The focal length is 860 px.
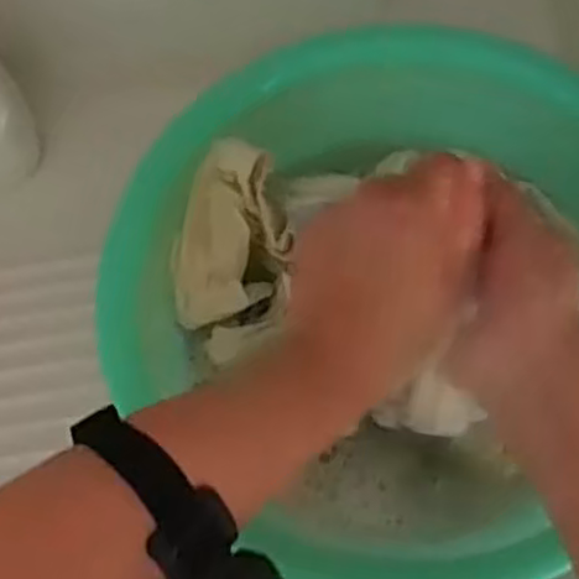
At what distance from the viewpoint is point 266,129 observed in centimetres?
64.3

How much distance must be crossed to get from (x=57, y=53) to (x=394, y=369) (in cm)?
39.0

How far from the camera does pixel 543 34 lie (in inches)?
26.63

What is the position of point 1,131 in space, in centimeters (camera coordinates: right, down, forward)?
(-20.3, -11.2, 61.9)

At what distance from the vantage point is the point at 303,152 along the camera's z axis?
654 mm

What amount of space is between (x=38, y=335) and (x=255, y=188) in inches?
8.13

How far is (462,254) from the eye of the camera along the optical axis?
406mm

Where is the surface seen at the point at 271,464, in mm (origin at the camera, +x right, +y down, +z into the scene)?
(-8, 79, 385)

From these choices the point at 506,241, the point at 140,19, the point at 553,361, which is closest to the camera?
the point at 553,361

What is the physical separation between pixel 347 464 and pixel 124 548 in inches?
9.06

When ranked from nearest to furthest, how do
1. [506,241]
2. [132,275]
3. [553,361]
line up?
[553,361], [506,241], [132,275]

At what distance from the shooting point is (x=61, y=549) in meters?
0.31

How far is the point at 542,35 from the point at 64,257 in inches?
16.26

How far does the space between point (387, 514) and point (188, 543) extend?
0.21 meters

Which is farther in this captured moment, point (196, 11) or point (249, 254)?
point (196, 11)

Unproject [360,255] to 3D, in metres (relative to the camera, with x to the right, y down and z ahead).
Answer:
(0.034, -0.016, 0.400)

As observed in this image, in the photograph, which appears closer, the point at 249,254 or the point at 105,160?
the point at 249,254

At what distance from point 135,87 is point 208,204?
173 millimetres

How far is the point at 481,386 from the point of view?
1.298ft

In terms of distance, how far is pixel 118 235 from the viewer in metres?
0.52

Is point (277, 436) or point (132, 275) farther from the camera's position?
point (132, 275)

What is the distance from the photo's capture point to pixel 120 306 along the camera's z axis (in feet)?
1.67

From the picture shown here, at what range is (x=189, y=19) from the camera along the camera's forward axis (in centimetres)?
65.8
